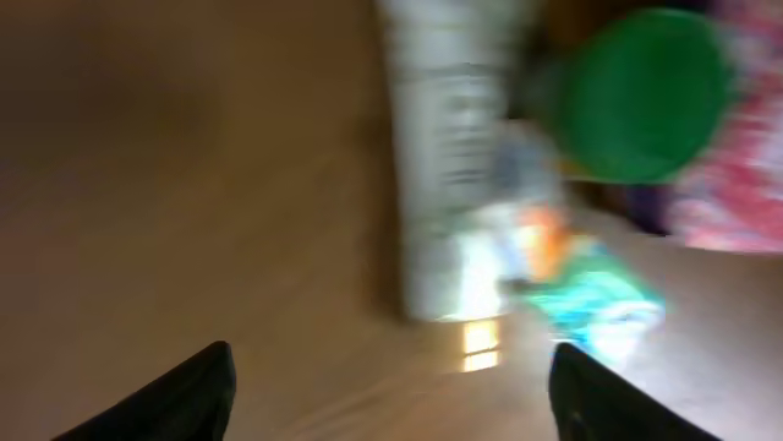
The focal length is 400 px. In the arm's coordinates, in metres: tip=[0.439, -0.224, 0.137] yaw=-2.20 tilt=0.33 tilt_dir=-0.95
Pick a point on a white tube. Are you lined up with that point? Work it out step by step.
White tube: at (459, 159)
Spot straight below the gripper: (362, 251)
Gap right in the image ≈ 0.043 m
Gap up in the image ≈ 0.051 m
Image right, in the arm's axes = (cos(yaw), sin(yaw)) = (cos(-2.20), sin(-2.20)) = (-0.589, -0.808)
Image up, in the arm's axes = (-sin(yaw), cos(yaw)) = (0.808, -0.589)
Move = gap right · image right + gap up · image up = 0.043 · (-0.589, -0.808) + 0.051 · (0.808, -0.589) = (0.016, -0.065) m
Goal = tip + move = (0.439, -0.224) + (0.016, -0.065) = (0.455, -0.289) m
Distance to move = √(0.016² + (-0.065)²) = 0.067 m
Lined up (within 0.02 m)? 0.067 ≥ 0.02, so no
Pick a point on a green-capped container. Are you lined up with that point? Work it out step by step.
Green-capped container: at (642, 91)
Spot straight below the gripper: (362, 251)
Gap right in the image ≈ 0.105 m
Gap up in the image ≈ 0.078 m
Image right, in the arm's axes = (cos(yaw), sin(yaw)) = (cos(-2.20), sin(-2.20)) = (-0.589, -0.808)
Image up, in the arm's axes = (-sin(yaw), cos(yaw)) = (0.808, -0.589)
Move = gap right · image right + gap up · image up = 0.105 · (-0.589, -0.808) + 0.078 · (0.808, -0.589) = (0.001, -0.131) m
Goal = tip + move = (0.439, -0.224) + (0.001, -0.131) = (0.440, -0.355) m
Distance to move = √(0.001² + (-0.131)²) = 0.131 m
Lined up (within 0.02 m)? 0.131 ≥ 0.02, so no
